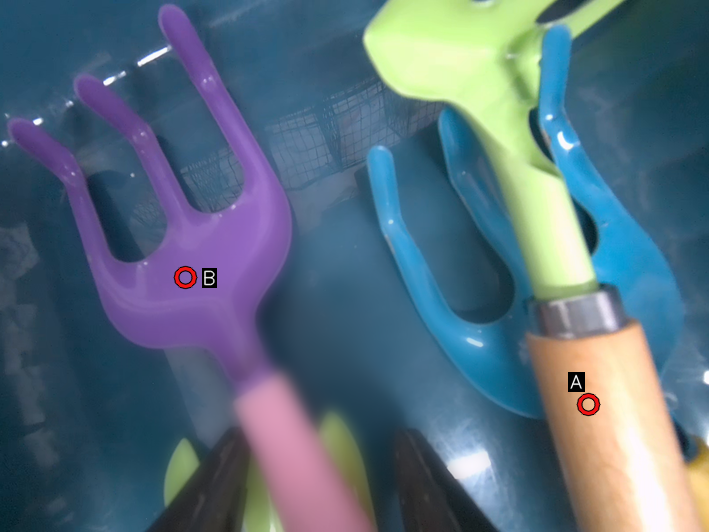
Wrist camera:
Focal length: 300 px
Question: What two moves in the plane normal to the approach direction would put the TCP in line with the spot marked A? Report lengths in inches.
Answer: 2.3 inches right; 1.3 inches up

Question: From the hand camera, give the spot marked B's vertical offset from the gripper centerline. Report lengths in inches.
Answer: 1.6 inches up

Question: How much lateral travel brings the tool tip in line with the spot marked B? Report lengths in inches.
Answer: 1.7 inches left

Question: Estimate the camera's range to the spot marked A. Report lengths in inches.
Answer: around 2.6 inches

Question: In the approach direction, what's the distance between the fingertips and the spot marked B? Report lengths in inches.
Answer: around 1.0 inches

